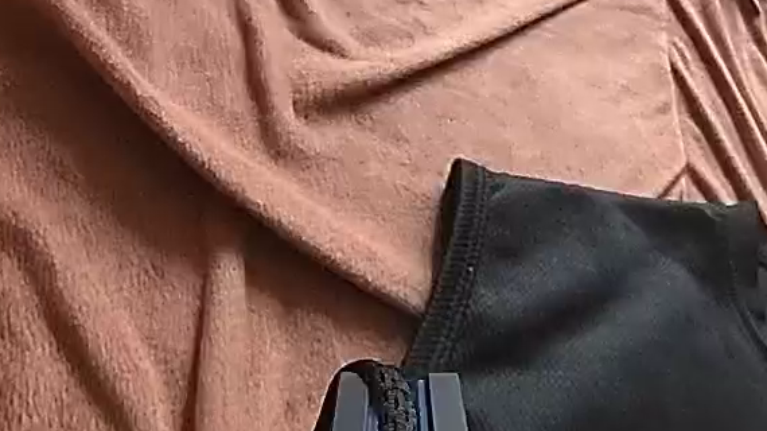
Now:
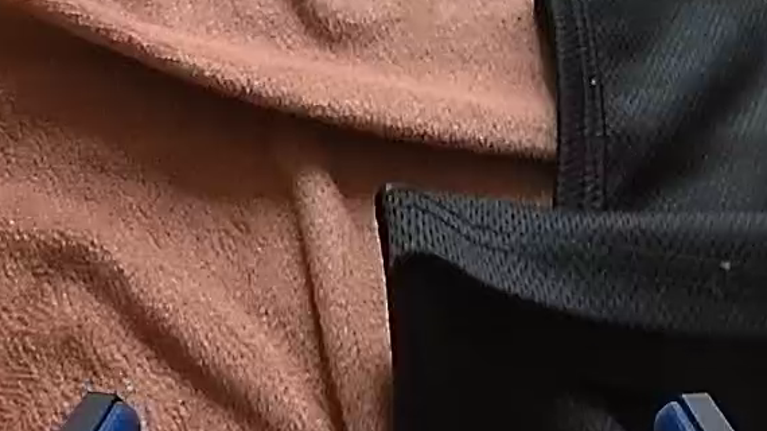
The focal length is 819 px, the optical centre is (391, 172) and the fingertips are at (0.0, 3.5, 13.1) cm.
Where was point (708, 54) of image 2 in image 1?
[565, 282]
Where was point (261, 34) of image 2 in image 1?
[225, 125]
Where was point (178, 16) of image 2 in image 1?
[164, 80]
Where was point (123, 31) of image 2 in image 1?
[121, 71]
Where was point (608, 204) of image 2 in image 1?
[449, 364]
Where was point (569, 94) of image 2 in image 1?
[448, 271]
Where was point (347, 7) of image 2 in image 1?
[300, 133]
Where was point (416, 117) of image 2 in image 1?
[325, 241]
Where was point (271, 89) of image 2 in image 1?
[223, 173]
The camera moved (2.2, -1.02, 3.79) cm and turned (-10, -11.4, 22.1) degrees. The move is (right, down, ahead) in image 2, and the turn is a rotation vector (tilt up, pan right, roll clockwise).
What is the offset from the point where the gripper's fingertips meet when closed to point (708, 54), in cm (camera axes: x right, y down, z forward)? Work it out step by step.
In image 1: (565, 282)
Lens distortion: too large to triangulate
Depth by eye ≈ 21.0 cm
Right of the camera ≈ 8.7 cm
Down from the camera ≈ -3.2 cm
Offset = (right, down, depth) − fingertips = (8.7, -3.2, 21.0) − (0.0, 3.5, 13.1) = (8.7, -6.7, 7.9) cm
Would the fingertips close on that exact spot? no
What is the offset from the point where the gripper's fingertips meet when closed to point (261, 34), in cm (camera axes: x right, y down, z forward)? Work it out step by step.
In image 1: (225, 125)
Lens distortion: small
Without the rotation = (225, 125) rotated by (10, 11.4, -22.1) degrees = (352, 20)
Shift in x = 352 − 261 = 91 px
Pixels from centre = 352 − 391 = -39 px
Depth = (focal length × move right − pixels from centre × move ahead) / shift = (819 × 2.2 − (-39) × 3.79) / 91 = (1801.8 − (-147.81)) / 91 = 1949.61 / 91 = 21.4 cm
Right of the camera = (x − centre x) × depth / focal length = (261 − 391) × 21.4 / 819 = -3.4 cm
Down from the camera = (y − centre y) × depth / focal length = (34 − 172) × 21.4 / 819 = -3.6 cm
Offset = (right, down, depth) − fingertips = (-3.4, -3.6, 21.4) − (0.0, 3.5, 13.1) = (-3.4, -7.1, 8.3) cm
Would the fingertips close on that exact spot? no
